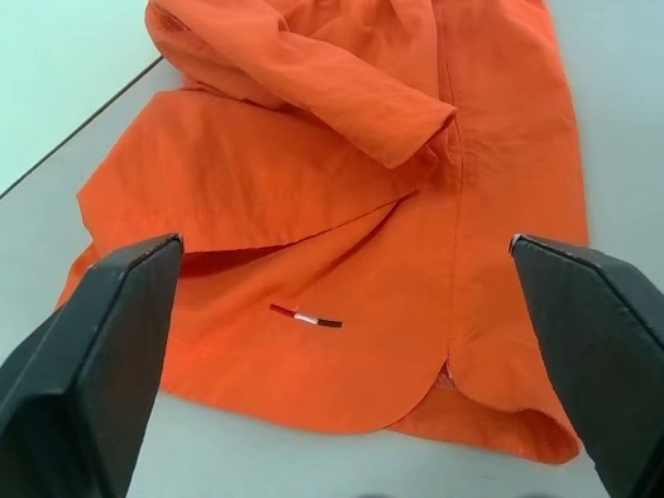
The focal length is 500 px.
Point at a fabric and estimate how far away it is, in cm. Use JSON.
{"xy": [368, 127], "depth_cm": 23.4}
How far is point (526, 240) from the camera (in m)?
0.099
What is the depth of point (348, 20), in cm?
33.6
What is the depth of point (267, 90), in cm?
28.1
